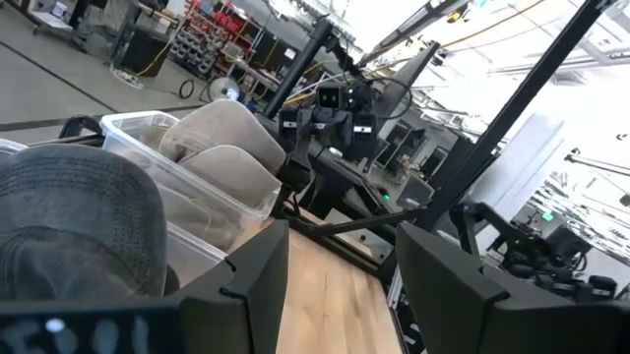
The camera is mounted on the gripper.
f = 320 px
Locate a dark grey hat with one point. (80, 226)
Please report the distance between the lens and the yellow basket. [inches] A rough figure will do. I can't answer that: there isn't a yellow basket in the photo.
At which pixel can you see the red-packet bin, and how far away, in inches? I can't tell, because I don't see any red-packet bin.
